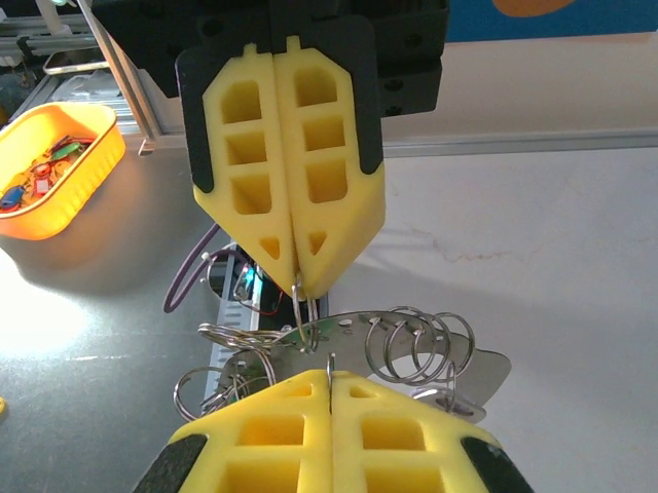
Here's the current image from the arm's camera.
Judging from the image, how far is point <40, 369> from the grey metal bench located at <94, 350>?
Answer:
5.6 centimetres.
depth from camera for the grey metal bench located at <94, 350>
Answer:
44.6 centimetres.
In three-dimensional space, how far apart are point <525, 138> and the glowing orange plastic tray located at <51, 169>?
Answer:
76.8 centimetres.
What's the as-the-crow-flies distance from point <622, 180> to point <25, 352>?
Answer:
81.0 centimetres.
Relative to the camera, is the glowing orange plastic tray located at <51, 169> nearer than point <40, 369>?
Answer:
No.
Point <187, 266> vs point <622, 180>: is the first one nearer the camera?
Answer:
Yes.
Distance of point <25, 352> from the lens?
Answer:
44.7 centimetres.
